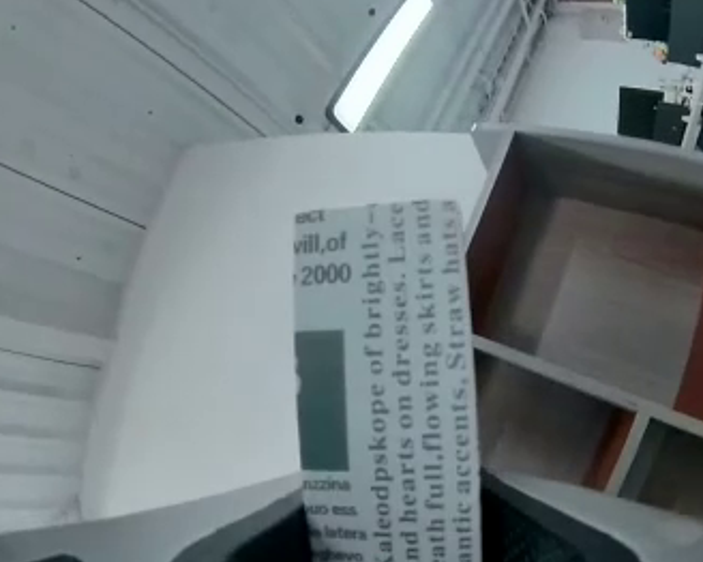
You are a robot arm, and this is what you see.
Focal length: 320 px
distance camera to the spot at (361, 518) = 0.08 m
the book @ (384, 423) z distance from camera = 0.08 m
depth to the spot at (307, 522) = 0.08 m
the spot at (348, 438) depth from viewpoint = 0.09 m
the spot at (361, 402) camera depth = 0.09 m
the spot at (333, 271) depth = 0.10 m
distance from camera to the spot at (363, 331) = 0.09 m
